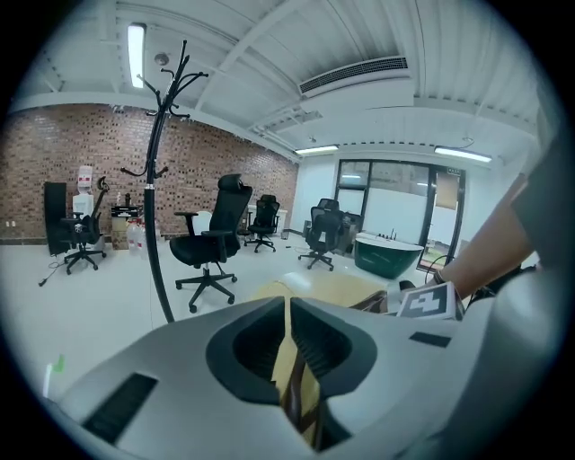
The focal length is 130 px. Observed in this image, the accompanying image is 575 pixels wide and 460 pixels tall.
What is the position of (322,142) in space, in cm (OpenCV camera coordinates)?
(153.7, -367.3, 543.6)

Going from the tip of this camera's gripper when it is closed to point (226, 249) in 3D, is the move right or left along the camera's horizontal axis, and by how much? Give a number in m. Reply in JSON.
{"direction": "left", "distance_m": 0.919}

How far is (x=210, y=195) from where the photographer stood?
14.404ft

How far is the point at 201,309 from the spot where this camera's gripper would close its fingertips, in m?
2.252

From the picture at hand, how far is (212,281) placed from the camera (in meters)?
1.921

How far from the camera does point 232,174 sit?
2.007 metres

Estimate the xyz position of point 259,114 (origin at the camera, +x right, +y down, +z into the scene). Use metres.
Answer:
(-1.005, -3.831, 3.922)

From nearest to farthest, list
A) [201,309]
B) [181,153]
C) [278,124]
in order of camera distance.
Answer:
[201,309]
[181,153]
[278,124]

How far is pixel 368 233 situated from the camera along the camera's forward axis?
18.194 ft

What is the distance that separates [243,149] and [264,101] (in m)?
2.078

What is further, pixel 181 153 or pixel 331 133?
pixel 331 133

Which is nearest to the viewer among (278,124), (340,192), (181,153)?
(181,153)

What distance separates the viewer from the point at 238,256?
144.36 inches

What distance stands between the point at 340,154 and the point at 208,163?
5703 mm

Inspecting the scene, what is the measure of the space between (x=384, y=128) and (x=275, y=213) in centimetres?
473.1

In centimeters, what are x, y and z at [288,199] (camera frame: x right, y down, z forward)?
(3.0, -138.0, 737.9)

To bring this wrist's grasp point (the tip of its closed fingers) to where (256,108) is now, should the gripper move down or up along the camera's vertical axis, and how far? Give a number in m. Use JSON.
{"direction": "up", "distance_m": 3.837}

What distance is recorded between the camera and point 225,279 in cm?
247.9

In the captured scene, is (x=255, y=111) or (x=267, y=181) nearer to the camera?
(x=255, y=111)

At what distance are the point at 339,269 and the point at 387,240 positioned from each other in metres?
2.576

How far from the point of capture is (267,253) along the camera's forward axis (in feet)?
13.814

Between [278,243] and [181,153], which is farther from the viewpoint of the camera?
[278,243]

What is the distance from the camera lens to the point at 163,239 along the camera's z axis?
10.995ft

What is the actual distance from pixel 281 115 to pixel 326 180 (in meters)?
3.794

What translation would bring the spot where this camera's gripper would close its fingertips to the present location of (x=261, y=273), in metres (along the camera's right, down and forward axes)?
(-0.611, 1.057, 2.885)

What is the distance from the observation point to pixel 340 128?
4.084m

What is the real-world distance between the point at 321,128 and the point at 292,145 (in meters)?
1.868
